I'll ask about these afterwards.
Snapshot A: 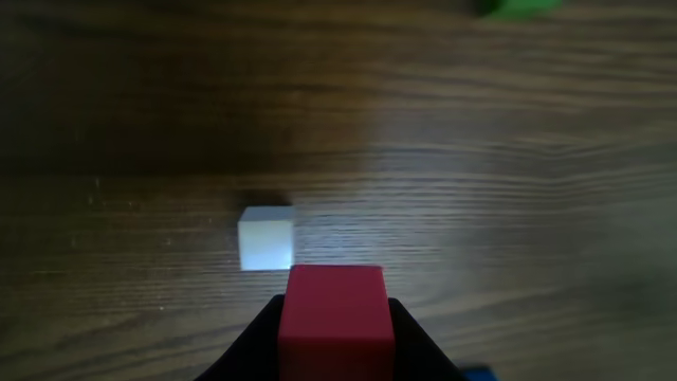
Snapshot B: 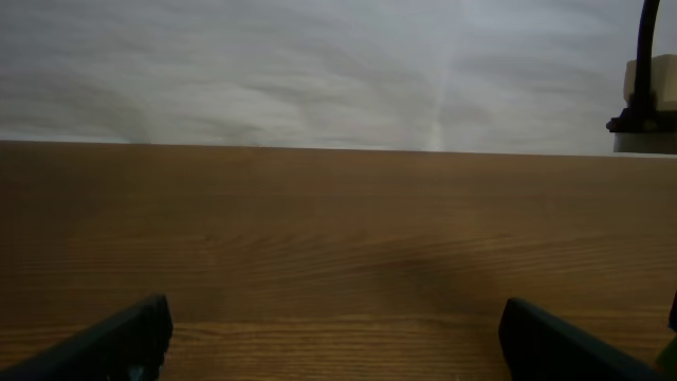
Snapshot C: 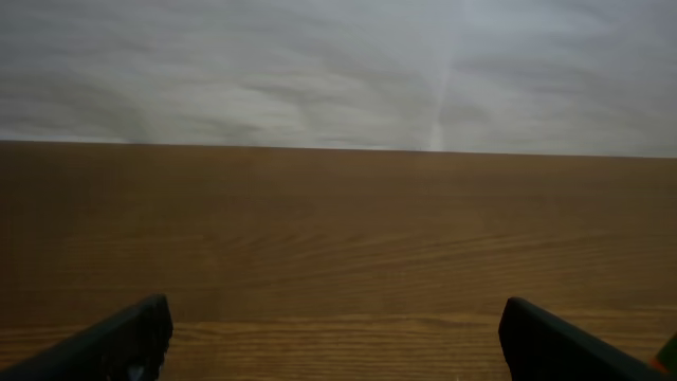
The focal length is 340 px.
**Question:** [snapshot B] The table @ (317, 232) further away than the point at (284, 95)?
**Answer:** no

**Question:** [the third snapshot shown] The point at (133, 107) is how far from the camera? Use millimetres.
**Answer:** Close to 584 mm.

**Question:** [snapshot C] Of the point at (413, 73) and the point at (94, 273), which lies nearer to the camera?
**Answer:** The closer one is the point at (94, 273).

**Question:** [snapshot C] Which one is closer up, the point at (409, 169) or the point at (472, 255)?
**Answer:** It's the point at (472, 255).

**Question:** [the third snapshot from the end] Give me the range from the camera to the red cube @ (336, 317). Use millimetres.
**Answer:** It's about 78 mm away.

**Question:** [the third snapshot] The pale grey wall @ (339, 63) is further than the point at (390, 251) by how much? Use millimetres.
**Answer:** by 178 mm

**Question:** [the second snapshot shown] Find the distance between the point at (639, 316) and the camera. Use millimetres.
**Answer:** That's 335 mm.

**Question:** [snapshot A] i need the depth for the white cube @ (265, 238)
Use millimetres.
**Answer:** Maybe 160 mm.

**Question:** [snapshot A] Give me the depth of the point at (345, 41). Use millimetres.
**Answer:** 176 mm.

